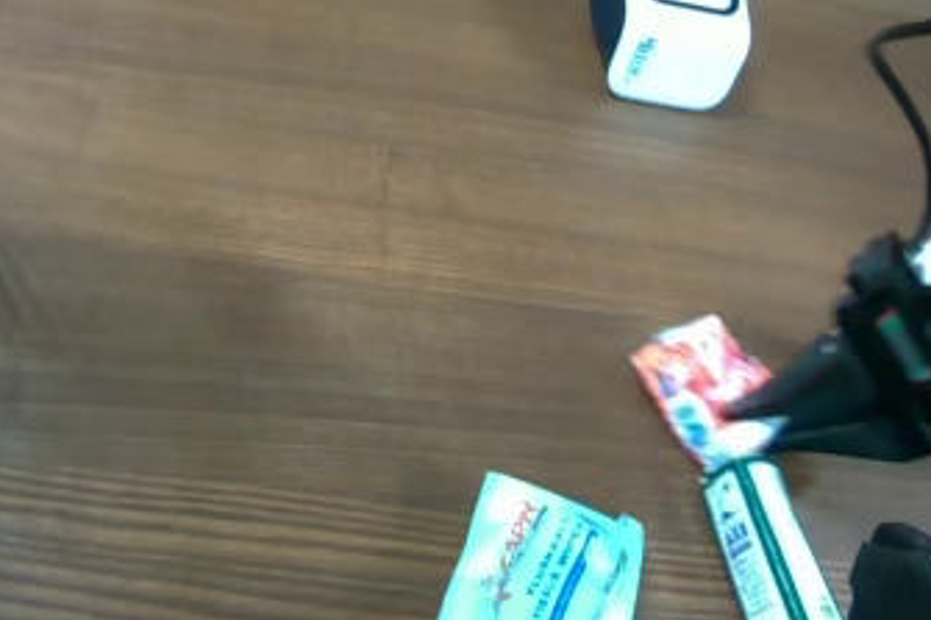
How far must the end effector travel sideways and vertically to aim directly at the green packet seen at x=790, y=607? Give it in cm. Answer: 15.7 right and 20.9 down
What's the distance to the green packet seen at x=790, y=607 from the camera position? Give it in cm. Answer: 35.6
